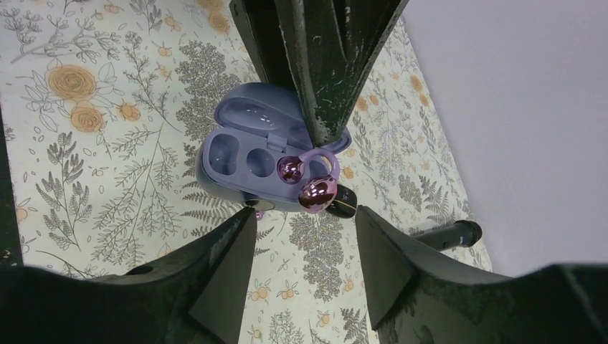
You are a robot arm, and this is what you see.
Which of the two, the lid or the purple earbud, is farther from the gripper's fingertips right now?
The lid

Moving the gripper 2.1 in ahead, are its fingertips carried past the pale purple charging case seen at (260, 135)? Write 1 for yes and 0 for no.
1

What sideways direction in this view does the pale purple charging case seen at (260, 135) need to be moved for it to be in line with the gripper?
Right

If the purple earbud were slid to the pale purple charging case seen at (260, 135), which way would it move in the image, down or up?
Up

